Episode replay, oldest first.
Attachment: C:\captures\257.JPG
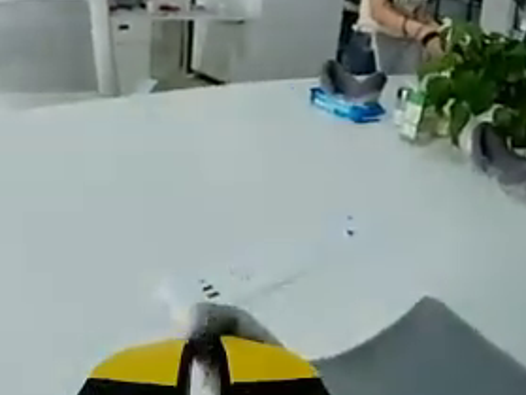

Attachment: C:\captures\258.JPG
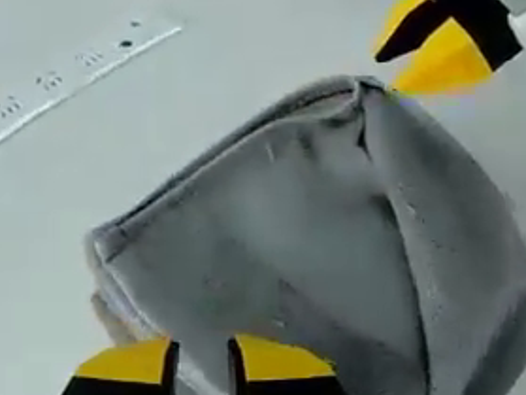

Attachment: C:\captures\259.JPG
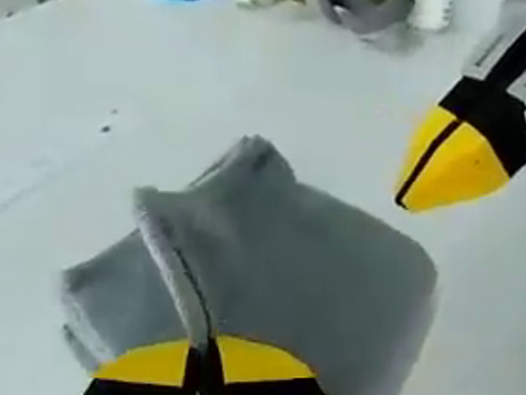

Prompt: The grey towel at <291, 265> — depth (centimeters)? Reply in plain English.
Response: It's about 23.6 cm away.

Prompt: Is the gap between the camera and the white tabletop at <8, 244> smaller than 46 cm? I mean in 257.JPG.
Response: yep

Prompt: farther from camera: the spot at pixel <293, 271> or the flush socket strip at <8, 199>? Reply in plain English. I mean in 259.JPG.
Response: The flush socket strip at <8, 199> is farther.

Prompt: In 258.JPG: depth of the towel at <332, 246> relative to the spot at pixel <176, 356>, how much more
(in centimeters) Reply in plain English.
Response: By about 8.0 cm.

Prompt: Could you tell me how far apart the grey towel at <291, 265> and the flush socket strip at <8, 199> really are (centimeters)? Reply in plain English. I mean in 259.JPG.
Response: Around 25.3 cm.

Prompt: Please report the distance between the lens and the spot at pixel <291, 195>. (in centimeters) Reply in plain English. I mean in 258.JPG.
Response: Around 19.7 cm.

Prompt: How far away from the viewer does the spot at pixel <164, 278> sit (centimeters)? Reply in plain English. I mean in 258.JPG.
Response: It's 16.7 cm away.

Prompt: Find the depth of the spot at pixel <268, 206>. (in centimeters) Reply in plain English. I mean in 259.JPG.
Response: It's roughly 24.9 cm from the lens.

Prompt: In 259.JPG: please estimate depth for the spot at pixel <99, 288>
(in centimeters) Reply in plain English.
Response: Its depth is about 21.0 cm.

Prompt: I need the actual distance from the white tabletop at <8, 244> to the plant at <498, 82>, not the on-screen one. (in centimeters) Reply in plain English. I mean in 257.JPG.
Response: approx 85.1 cm

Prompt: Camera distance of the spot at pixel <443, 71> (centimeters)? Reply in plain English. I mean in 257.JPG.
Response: The camera is 76.9 cm from the spot at pixel <443, 71>.

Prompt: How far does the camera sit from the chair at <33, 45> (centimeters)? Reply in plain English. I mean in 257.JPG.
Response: Its depth is about 83.2 cm.

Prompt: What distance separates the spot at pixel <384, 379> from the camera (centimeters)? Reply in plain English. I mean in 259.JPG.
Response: Its depth is about 21.2 cm.

